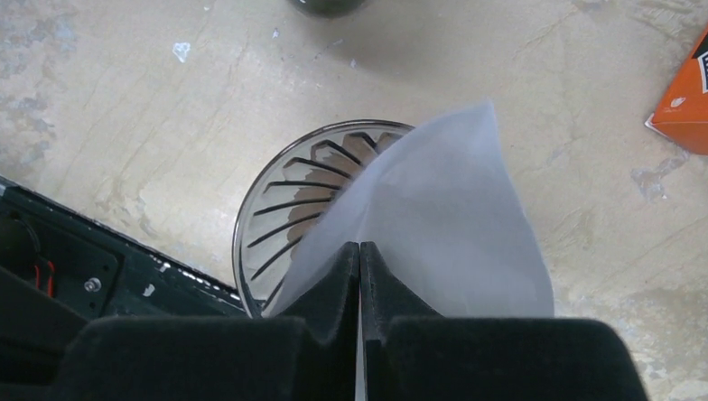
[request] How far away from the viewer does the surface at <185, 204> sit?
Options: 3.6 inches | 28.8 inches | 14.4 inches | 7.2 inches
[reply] 14.4 inches
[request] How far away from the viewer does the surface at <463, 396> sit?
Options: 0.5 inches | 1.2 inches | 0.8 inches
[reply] 1.2 inches
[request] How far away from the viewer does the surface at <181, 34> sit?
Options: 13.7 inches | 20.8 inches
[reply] 13.7 inches
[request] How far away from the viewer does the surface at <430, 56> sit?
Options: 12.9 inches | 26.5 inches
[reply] 12.9 inches
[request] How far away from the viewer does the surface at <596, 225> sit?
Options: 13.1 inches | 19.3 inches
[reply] 13.1 inches
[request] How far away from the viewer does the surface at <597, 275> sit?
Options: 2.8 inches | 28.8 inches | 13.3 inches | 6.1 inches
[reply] 13.3 inches
